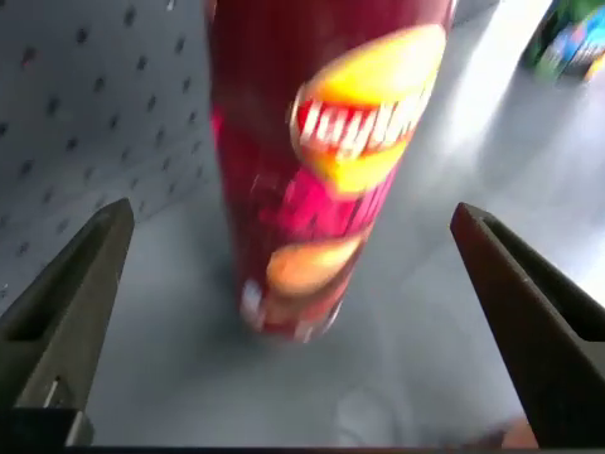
ok so the back maroon can seen at <322, 164> and point <149, 397>, which one is further away from the camera in this shot
A: point <149, 397>
B: the back maroon can seen at <322, 164>
A
Less than 10cm between the lens and point <130, 120>?
A: Yes
B: No
B
Please compute the straight-line distance between point <130, 120> and the back maroon can seen at <322, 164>.
A: 16.4cm
B: 31.9cm
A
Depth estimate for point <357, 82>, please.
A: 10.5cm
B: 2.7cm
C: 1.4cm
D: 5.3cm
A
What is the distance between the camera and point <501, 284>?
A: 10.5cm
B: 6.9cm
A
distance from camera to point <57, 139>?
A: 21.1cm
B: 10.2cm
A
